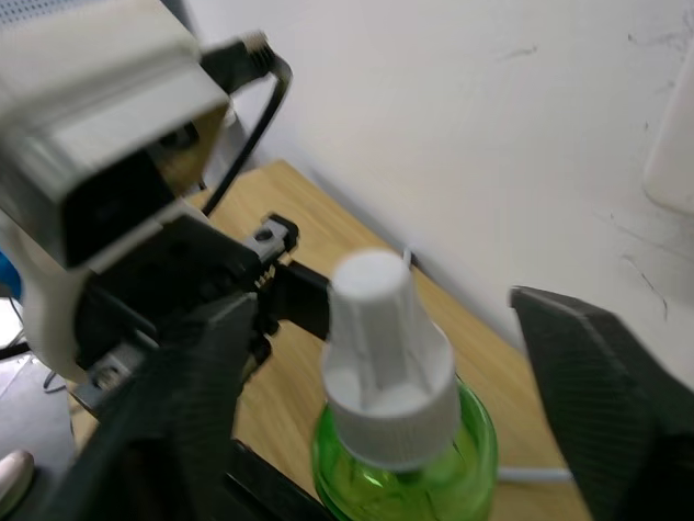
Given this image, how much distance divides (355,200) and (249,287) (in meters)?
0.459

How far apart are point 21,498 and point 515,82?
4.029 ft

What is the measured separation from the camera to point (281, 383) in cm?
36.1

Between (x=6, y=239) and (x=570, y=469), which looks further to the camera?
(x=6, y=239)

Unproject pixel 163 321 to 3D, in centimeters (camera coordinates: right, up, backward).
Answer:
(-5.2, -1.8, -12.1)

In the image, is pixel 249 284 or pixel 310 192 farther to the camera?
pixel 310 192

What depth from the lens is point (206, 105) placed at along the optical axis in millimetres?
90

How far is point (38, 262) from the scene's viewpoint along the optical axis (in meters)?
0.116

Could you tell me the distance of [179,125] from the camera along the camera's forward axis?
87mm

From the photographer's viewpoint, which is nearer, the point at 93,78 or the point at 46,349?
the point at 93,78

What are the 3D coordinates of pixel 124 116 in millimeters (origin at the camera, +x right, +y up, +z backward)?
(-43, 27, -81)

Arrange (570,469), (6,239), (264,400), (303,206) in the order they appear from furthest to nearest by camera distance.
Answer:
1. (303,206)
2. (264,400)
3. (6,239)
4. (570,469)

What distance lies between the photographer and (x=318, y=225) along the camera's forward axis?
1.707 ft

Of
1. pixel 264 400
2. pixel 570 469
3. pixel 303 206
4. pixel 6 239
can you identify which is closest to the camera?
pixel 570 469

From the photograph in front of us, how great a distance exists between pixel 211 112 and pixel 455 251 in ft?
1.266

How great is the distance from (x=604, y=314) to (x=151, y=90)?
0.319ft

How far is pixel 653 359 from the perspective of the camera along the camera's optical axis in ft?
0.222

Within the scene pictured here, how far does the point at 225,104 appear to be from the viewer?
3.70 inches

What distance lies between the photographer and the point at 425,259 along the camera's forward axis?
20.07 inches

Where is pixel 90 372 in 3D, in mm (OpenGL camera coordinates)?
(-74, -32, -122)

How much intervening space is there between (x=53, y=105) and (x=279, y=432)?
300 millimetres

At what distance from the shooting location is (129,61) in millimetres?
83

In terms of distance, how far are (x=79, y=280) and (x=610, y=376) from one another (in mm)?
132
